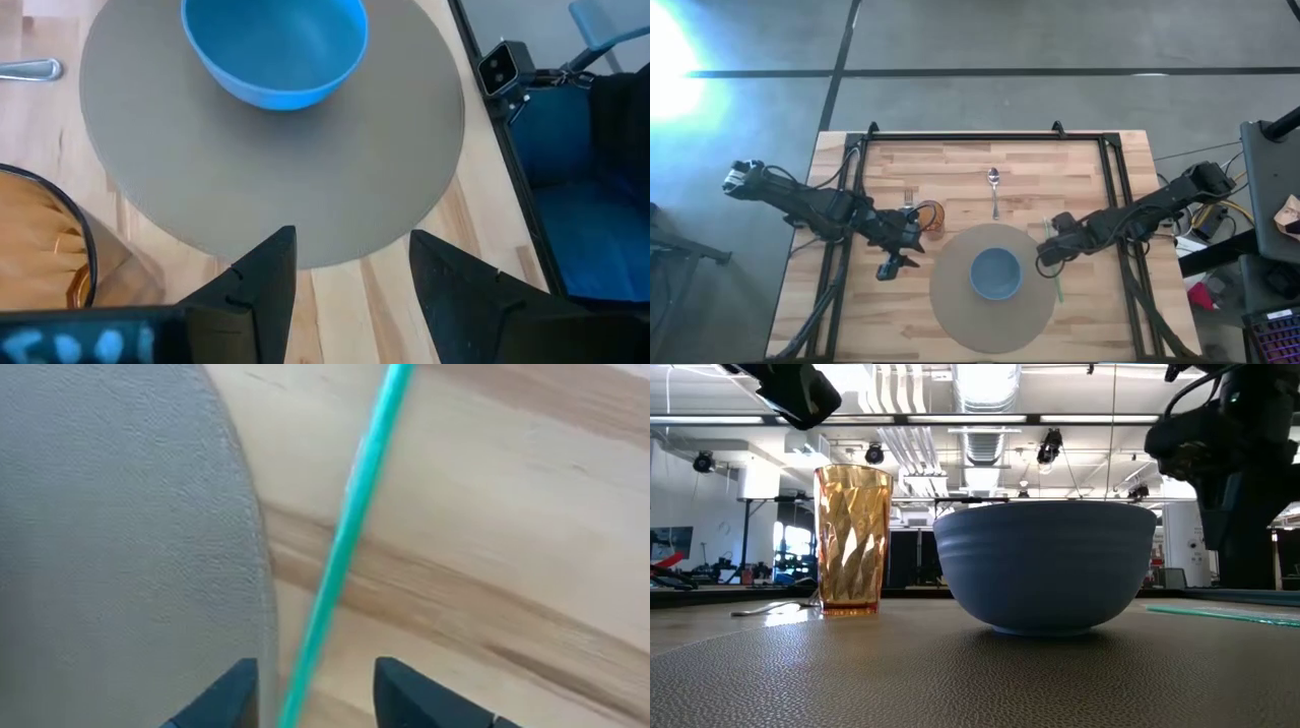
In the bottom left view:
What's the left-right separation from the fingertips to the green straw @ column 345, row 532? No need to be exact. 1 centimeter right.
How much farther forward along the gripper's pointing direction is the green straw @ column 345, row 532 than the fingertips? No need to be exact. Around 6 centimeters to go.
